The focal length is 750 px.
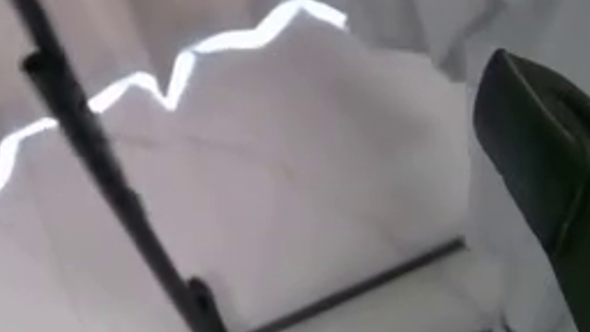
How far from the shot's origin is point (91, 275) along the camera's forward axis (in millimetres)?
1300

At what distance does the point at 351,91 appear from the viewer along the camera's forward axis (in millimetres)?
1430

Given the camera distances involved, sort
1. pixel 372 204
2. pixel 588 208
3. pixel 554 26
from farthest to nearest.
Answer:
pixel 372 204 → pixel 554 26 → pixel 588 208

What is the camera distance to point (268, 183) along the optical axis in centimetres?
135.5

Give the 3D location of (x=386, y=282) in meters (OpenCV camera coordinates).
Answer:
(0.132, 0.177, 1.232)

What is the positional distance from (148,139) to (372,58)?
44.9 cm

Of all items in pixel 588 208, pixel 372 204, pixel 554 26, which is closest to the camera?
pixel 588 208

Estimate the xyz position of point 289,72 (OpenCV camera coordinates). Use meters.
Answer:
(-0.014, -0.180, 1.468)

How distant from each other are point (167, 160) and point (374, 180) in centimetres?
37.6

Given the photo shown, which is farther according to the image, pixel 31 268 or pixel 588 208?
pixel 31 268

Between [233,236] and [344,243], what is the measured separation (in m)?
0.184

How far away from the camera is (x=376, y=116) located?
1.398 m

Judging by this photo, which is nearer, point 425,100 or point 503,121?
point 503,121

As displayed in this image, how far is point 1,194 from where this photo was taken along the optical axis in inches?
55.72

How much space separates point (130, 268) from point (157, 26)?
46.2 centimetres

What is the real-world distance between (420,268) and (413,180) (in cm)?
15.8

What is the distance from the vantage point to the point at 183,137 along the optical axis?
142.5cm

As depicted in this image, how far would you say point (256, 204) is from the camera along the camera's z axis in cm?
133.6

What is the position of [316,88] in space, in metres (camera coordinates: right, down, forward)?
(0.037, -0.146, 1.442)

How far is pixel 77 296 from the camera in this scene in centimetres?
128.2

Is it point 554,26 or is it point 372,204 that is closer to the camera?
point 554,26

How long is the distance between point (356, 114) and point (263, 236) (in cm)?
28.6

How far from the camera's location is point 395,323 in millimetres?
1197
